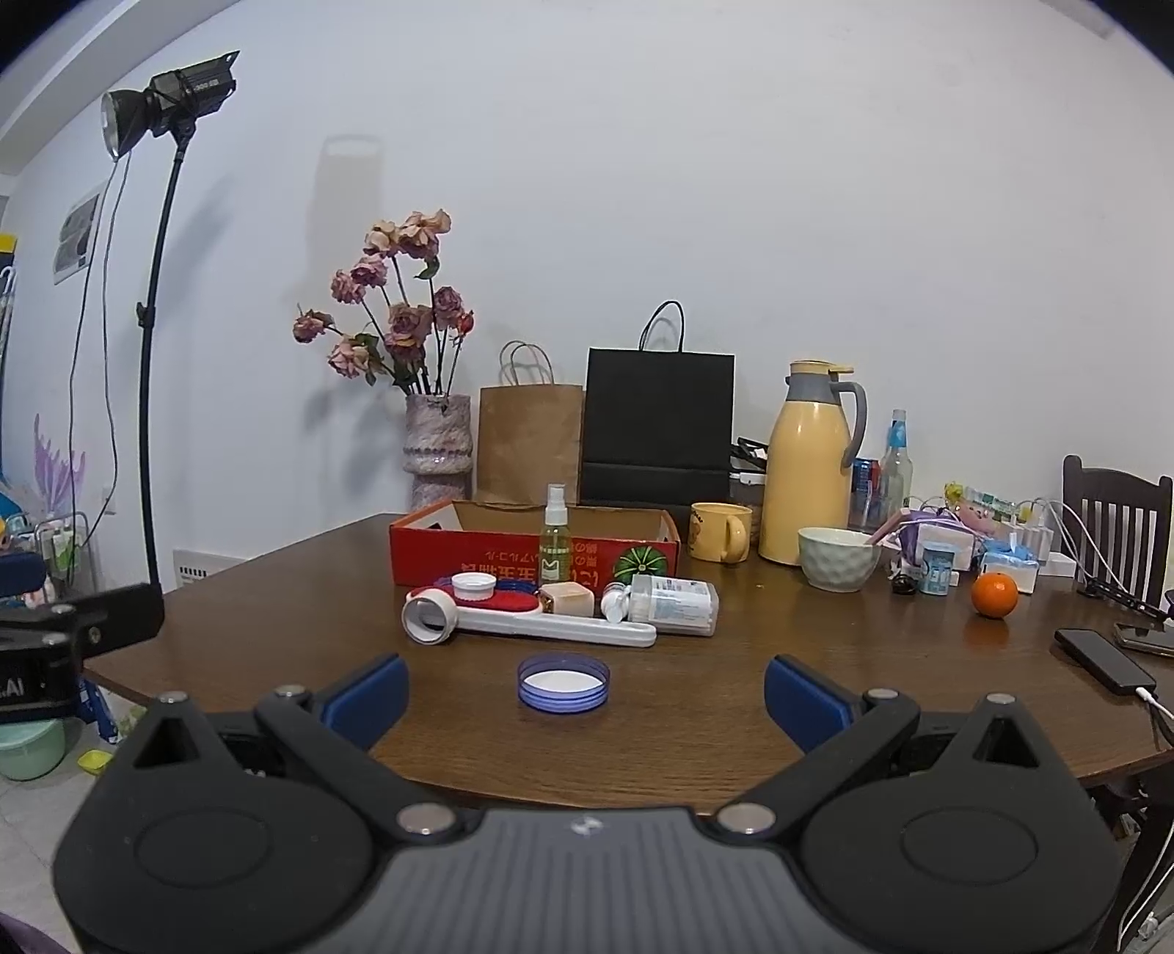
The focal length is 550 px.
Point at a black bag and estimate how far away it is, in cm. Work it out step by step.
Pixel: (657, 425)
Endpoints: (584, 412), (731, 420)
Span in the image = sqrt((731 - 584)^2 + (420 - 412)^2) = 147 px
Actual span ≈ 25.1 cm
Distance from the camera = focal length * actual span / span in the image = 550 * 25.1 / 147 = 93.9 cm
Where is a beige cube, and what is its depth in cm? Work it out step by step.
Pixel: (566, 599)
Endpoints: (540, 595), (595, 601)
Span in the image = sqrt((595 - 540)^2 + (601 - 595)^2) = 55 px
Actual span ≈ 5.3 cm
Distance from the camera = focal length * actual span / span in the image = 550 * 5.3 / 55 = 53.0 cm
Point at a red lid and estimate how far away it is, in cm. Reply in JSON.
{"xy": [513, 597], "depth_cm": 51.0}
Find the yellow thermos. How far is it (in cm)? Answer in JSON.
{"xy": [808, 459], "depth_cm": 75.4}
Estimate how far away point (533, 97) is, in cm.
91.2
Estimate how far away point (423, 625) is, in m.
0.47
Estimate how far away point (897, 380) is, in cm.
92.8
